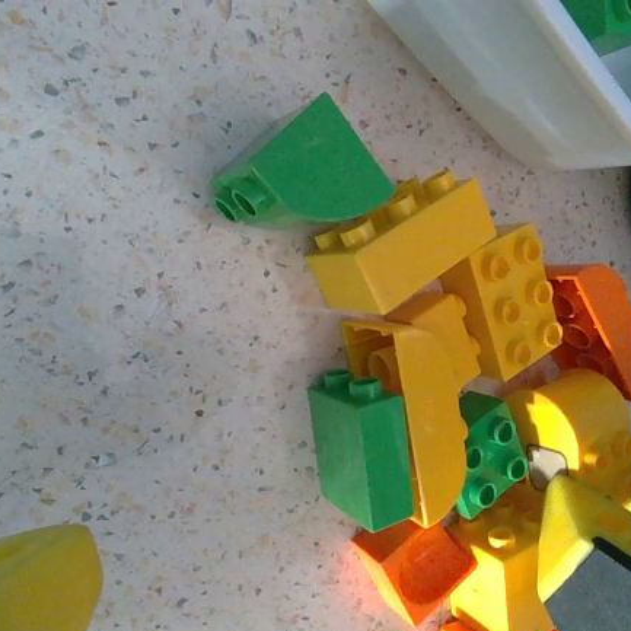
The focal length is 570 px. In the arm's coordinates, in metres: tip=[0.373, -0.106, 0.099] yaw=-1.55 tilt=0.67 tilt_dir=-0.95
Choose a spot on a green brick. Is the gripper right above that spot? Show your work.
Green brick: at (360, 429)
Going straight down, the gripper lands at: (210, 436)
Gap right in the picture: about 0.032 m
Gap up in the picture: about 0.004 m
Picture right, in the arm's axes = (cos(yaw), sin(yaw)) = (cos(-1.55), sin(-1.55)) = (0.021, -1.000)
Picture up, in the arm's axes = (-sin(yaw), cos(yaw)) = (1.000, 0.021)
Move = gap right * picture right + gap up * picture up = 0.032 * (0.021, -1.000) + 0.004 * (1.000, 0.021) = (0.005, -0.032) m
Goal = tip + move = (0.373, -0.106) + (0.005, -0.032) = (0.378, -0.138) m
Length of the move = sqrt(0.005^2 + (-0.032)^2) = 0.032 m
Lined up (within 0.02 m)? 0.032 >= 0.02, so no
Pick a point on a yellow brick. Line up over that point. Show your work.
Yellow brick: at (373, 261)
Going straight down, the gripper lands at: (210, 436)
Gap right in the picture: about 0.036 m
Gap up in the picture: about 0.050 m
Picture right, in the arm's axes = (cos(yaw), sin(yaw)) = (cos(-1.55), sin(-1.55)) = (0.021, -1.000)
Picture up, in the arm's axes = (-sin(yaw), cos(yaw)) = (1.000, 0.021)
Move = gap right * picture right + gap up * picture up = 0.036 * (0.021, -1.000) + 0.050 * (1.000, 0.021) = (0.051, -0.035) m
Goal = tip + move = (0.373, -0.106) + (0.051, -0.035) = (0.424, -0.141) m
Length of the move = sqrt(0.051^2 + (-0.035)^2) = 0.062 m
Lined up before moving (within 0.02 m)? 0.062 >= 0.02, so no
